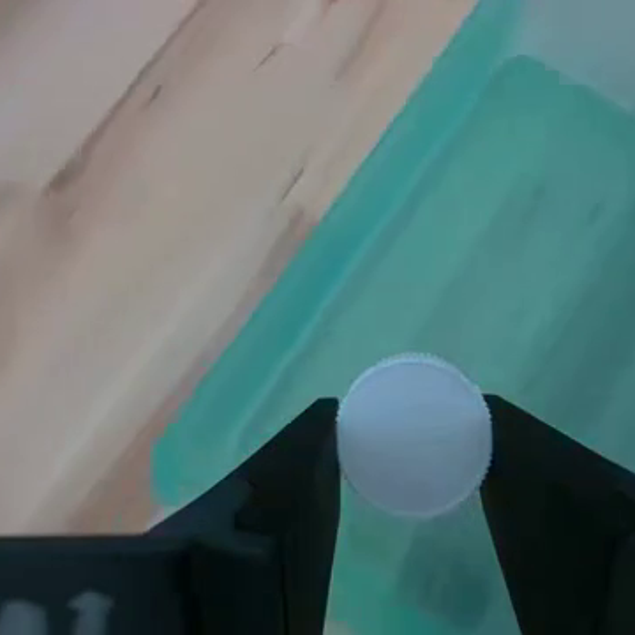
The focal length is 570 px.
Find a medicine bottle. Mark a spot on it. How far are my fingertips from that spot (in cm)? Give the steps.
Where the fingertips would meet: at (405, 423), depth: about 11.0 cm
Medicine bottle: at (413, 434), depth: about 9.1 cm
Ahead = object depth - fingertip depth = 9.1 - 11.0 = -1.9 cm
Right of the fingertips: about 0.0 cm
Down from the fingertips: about -0.1 cm
Straight-line distance = sqrt(ahead^2 + right^2 + down^2) = sqrt((-1.9)^2 + 0.0^2 + (-0.1)^2) = 1.9 cm
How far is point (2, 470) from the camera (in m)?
0.24
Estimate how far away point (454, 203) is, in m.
0.26
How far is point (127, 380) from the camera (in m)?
0.25
